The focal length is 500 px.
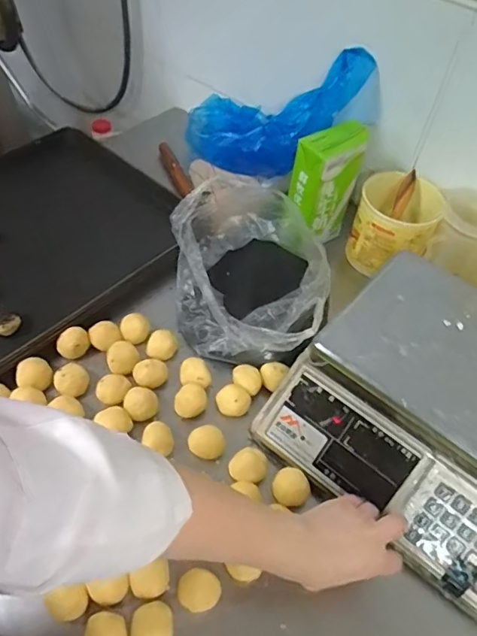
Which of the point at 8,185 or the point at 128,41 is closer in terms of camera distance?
the point at 8,185

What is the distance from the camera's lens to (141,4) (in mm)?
1065

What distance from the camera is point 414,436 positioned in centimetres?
54.9

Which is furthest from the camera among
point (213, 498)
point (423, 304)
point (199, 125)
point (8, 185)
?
point (199, 125)

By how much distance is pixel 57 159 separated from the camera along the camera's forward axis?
0.875 meters

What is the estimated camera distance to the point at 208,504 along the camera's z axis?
0.433 metres

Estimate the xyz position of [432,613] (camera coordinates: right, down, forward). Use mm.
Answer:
(208, 317, 533)

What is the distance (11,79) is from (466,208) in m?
0.873

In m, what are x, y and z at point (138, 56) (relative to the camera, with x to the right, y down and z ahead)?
(-0.227, -0.594, 1.126)

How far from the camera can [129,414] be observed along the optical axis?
2.066 feet

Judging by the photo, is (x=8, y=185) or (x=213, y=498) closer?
(x=213, y=498)

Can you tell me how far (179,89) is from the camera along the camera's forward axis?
3.831 ft

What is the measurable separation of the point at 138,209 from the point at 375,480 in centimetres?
56.8

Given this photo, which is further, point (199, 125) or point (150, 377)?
point (199, 125)

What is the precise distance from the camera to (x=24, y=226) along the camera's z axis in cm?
82.0

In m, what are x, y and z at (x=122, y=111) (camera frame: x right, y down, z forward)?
(-0.291, -0.517, 1.245)

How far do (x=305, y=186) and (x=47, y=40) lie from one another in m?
0.988

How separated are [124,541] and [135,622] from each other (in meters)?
0.245

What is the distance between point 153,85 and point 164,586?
1070mm

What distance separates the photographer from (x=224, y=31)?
3.476 ft

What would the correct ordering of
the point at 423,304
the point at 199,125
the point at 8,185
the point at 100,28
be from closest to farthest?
the point at 423,304 → the point at 8,185 → the point at 199,125 → the point at 100,28

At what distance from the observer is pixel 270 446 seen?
2.048ft

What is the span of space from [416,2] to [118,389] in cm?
89.7
